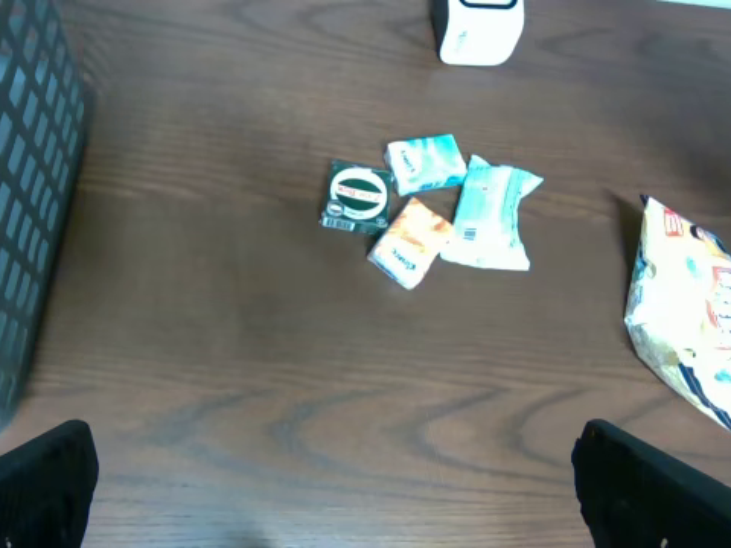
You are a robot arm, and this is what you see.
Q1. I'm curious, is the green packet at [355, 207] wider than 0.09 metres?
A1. Nope.

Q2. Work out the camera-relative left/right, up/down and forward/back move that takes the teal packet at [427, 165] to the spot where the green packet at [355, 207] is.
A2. Left: 0.073 metres, down: 0.045 metres, back: 0.020 metres.

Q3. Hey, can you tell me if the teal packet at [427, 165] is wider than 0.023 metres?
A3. Yep.

